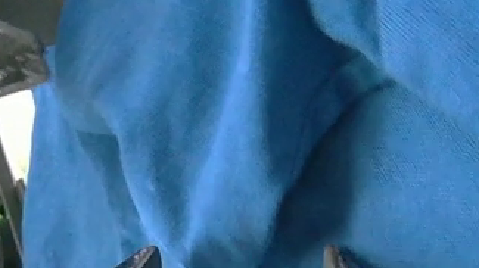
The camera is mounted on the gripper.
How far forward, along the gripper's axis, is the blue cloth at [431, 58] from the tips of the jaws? 12 millimetres
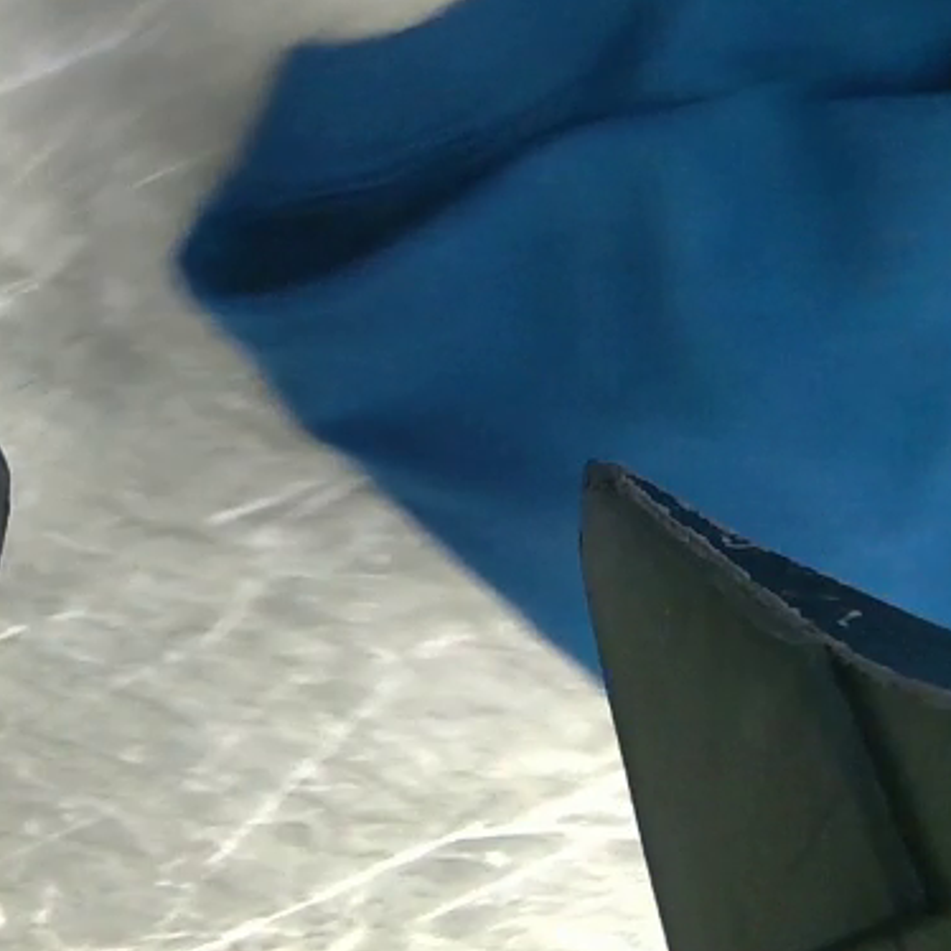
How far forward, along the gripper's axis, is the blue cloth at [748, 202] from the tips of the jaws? 63 millimetres
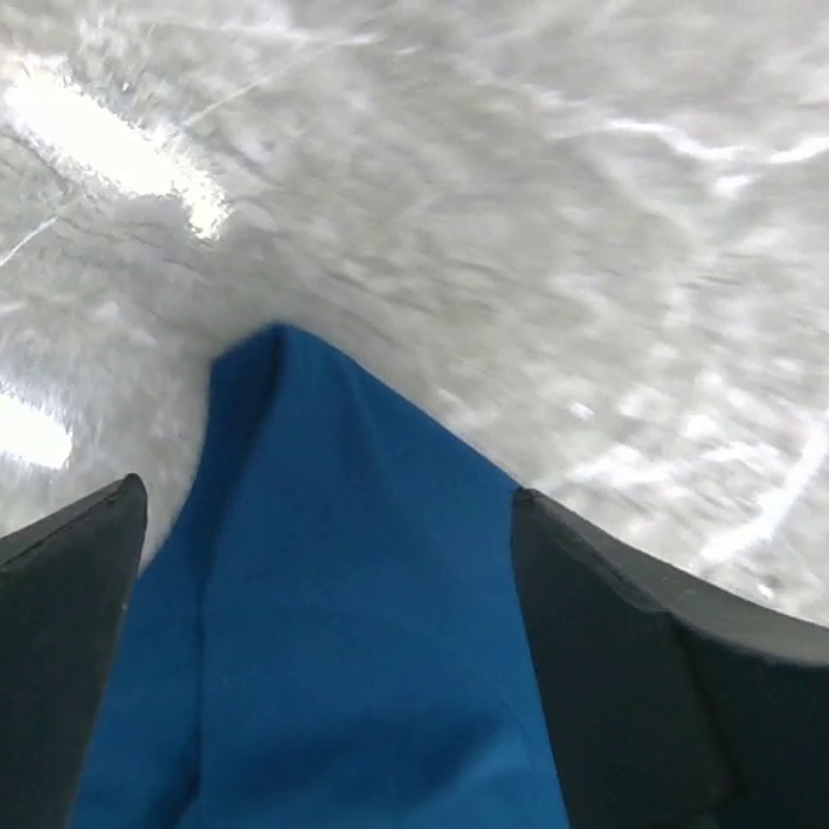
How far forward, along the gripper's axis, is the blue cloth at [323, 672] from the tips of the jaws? 23 millimetres
